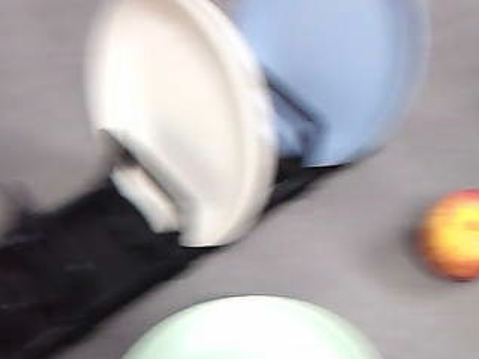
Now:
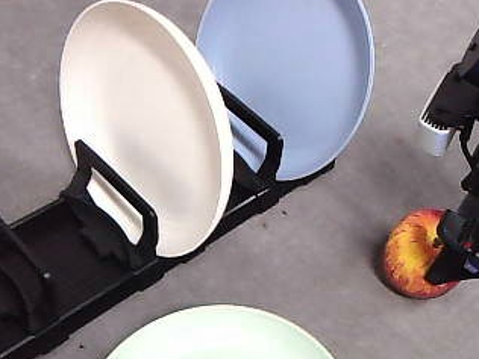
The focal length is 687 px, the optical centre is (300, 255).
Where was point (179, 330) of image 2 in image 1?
[208, 323]
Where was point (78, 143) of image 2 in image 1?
[107, 128]
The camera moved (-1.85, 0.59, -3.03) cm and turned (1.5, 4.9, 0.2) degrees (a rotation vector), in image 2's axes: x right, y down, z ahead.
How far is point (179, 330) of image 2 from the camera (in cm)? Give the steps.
Match in image 1: (208, 323)
Lens distortion: small
With the camera's turn undone = (208, 323) rotated by (-1.5, -4.9, -0.2) degrees = (147, 343)
Shift in x = 147 - 179 = -32 px
Pixels from centre = 147 - 300 = -153 px
Depth = (focal length * move right - pixels from centre * move ahead) / shift = (687 * (-1.85) - (-153) * (-3.03)) / (-32) = (-1270.95 - 463.59) / (-32) = -1734.54 / (-32) = 54.2 cm
